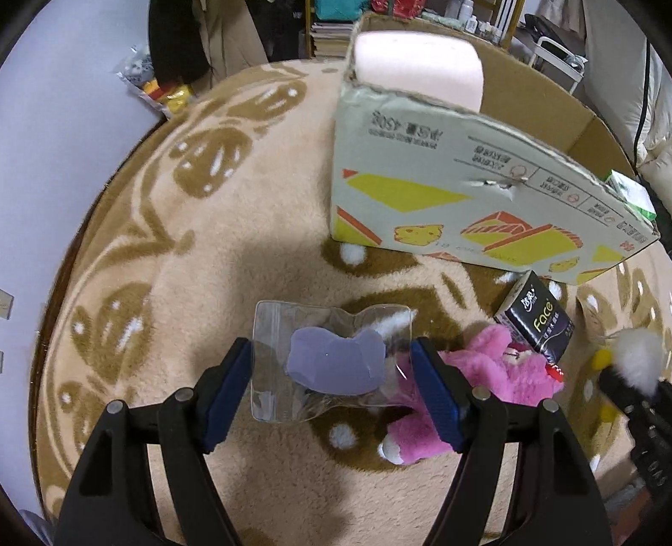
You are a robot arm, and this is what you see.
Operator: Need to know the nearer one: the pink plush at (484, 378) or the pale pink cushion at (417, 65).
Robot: the pale pink cushion
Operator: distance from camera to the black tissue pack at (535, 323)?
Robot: 13.9 cm
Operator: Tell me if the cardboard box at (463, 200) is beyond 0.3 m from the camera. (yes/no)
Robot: no
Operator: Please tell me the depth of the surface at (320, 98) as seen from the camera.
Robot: 25.0 cm
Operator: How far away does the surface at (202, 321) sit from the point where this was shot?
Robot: 15.2 cm
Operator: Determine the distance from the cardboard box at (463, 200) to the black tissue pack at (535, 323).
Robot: 10.9 cm
